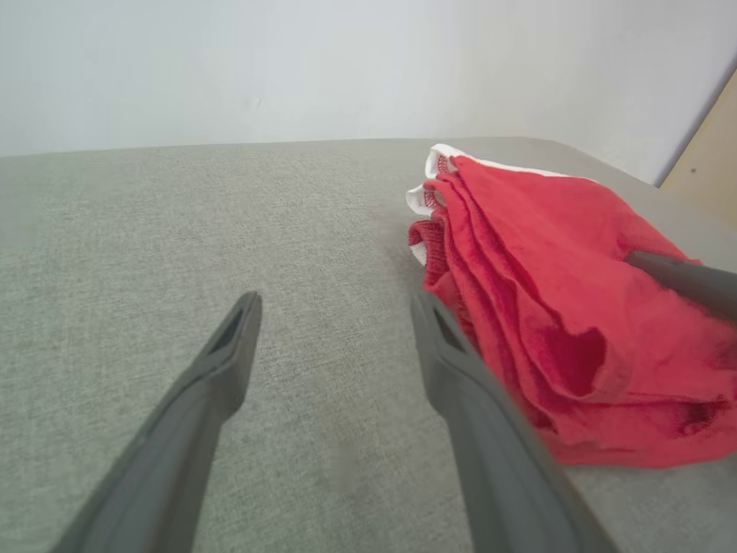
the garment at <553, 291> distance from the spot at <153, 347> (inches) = 6.9
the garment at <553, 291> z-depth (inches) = 6.7
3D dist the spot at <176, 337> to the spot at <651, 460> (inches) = 8.5
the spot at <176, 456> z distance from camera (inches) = 2.4
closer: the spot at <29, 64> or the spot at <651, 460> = spot at <651, 460>
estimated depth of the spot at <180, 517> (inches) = 2.3
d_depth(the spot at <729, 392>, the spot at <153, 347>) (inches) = 1.1
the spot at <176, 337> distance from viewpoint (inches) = 6.2
